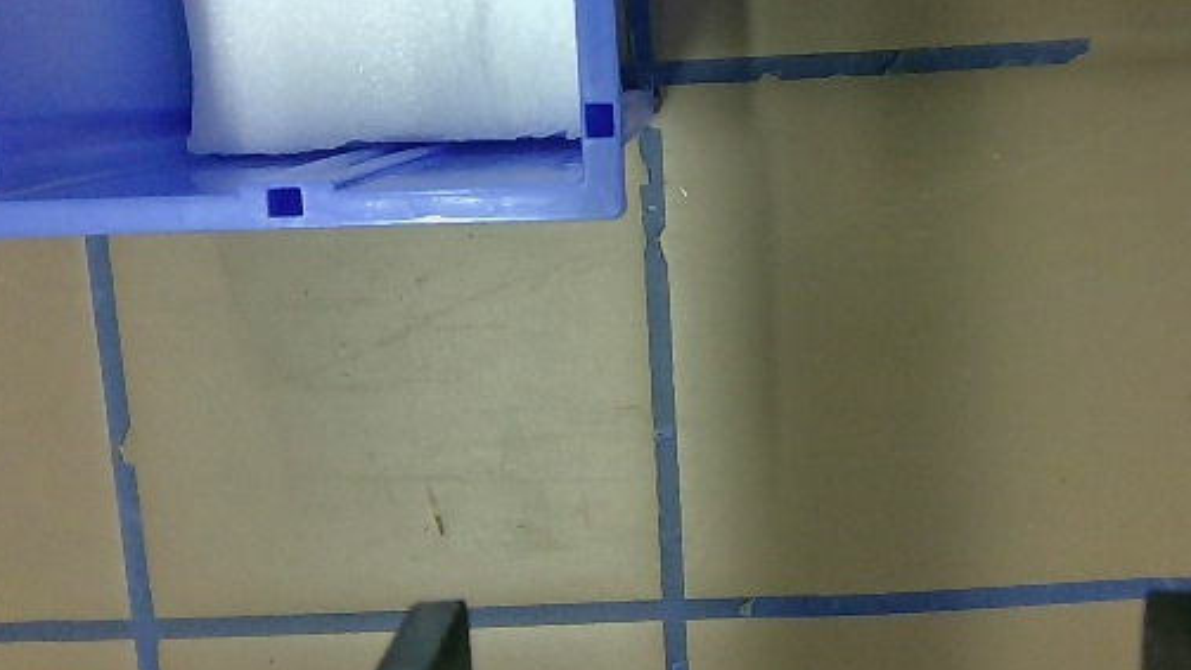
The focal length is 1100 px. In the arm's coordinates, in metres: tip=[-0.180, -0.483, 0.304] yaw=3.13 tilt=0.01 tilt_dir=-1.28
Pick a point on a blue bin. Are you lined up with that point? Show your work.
Blue bin: at (67, 17)
Going straight down, the gripper lands at: (750, 290)
Offset right in the image ≈ -0.228 m
Offset up in the image ≈ 0.113 m
Image right, in the arm's axes = (cos(yaw), sin(yaw)) = (cos(3.13), sin(3.13)) = (-1.000, 0.012)
Image up, in the arm's axes = (-sin(yaw), cos(yaw)) = (-0.012, -1.000)
Move = offset right × image right + offset up × image up = -0.228 × (-1.000, 0.012) + 0.113 × (-0.012, -1.000) = (0.227, -0.116) m
New position = tip + move = (-0.180, -0.483) + (0.227, -0.116) = (0.047, -0.599) m
Length of the move = √(0.227² + (-0.116)²) = 0.255 m
Lined up (within 0.02 m)? 0.255 ≥ 0.02, so no
